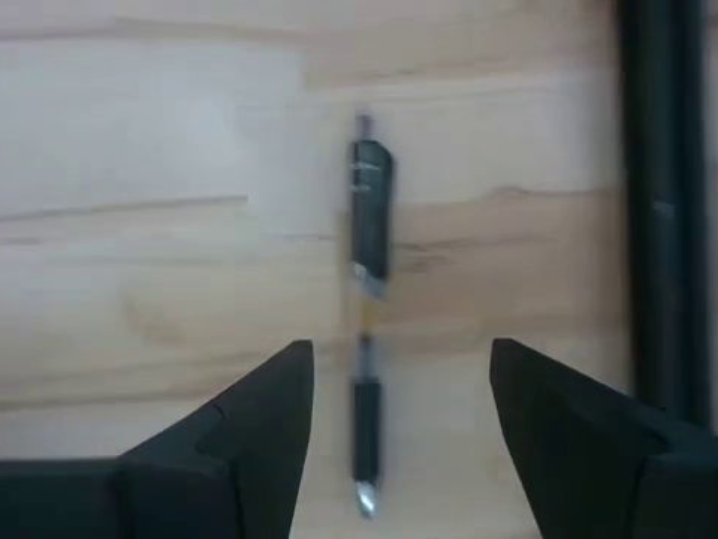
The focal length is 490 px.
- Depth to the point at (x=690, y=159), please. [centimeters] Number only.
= 16.6
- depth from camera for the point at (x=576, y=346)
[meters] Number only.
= 0.184
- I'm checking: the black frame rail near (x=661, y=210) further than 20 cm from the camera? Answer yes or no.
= No.
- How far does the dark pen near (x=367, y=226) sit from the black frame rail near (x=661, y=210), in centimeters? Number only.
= 10.3
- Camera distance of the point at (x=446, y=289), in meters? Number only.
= 0.181
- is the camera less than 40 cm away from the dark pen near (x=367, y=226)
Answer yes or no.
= Yes.
